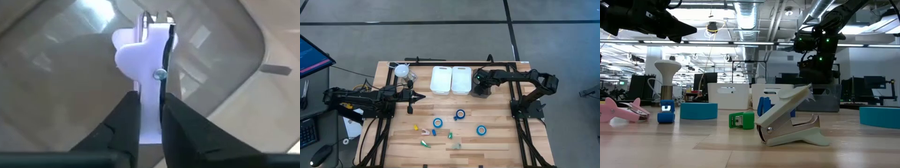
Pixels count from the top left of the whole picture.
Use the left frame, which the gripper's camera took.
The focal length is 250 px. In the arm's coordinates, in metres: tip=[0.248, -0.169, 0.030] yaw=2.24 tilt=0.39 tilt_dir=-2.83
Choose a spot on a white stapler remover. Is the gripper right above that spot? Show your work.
White stapler remover: pixel (141, 62)
Going straight down, the gripper lands at: (133, 90)
Error right in the image ~ -0.006 m (measured in the arm's xy plane; from this camera angle, the point appears right of the landing spot)
Error up in the image ~ 0.017 m
Image right, in the arm's axes = (cos(yaw), sin(yaw)) = (cos(2.24), sin(2.24)) = (-0.620, 0.784)
Image up, in the arm's axes = (-sin(yaw), cos(yaw)) = (-0.784, -0.620)
Move = error right * image right + error up * image up = -0.006 * (-0.620, 0.784) + 0.017 * (-0.784, -0.620) = (-0.010, -0.015) m
Target = tip + move = (0.248, -0.169) + (-0.010, -0.015) = (0.238, -0.184) m
Distance to move = sqrt((-0.010)**2 + (-0.015)**2) = 0.018 m
Lined up (within 0.02 m)? 0.018 < 0.02, so yes
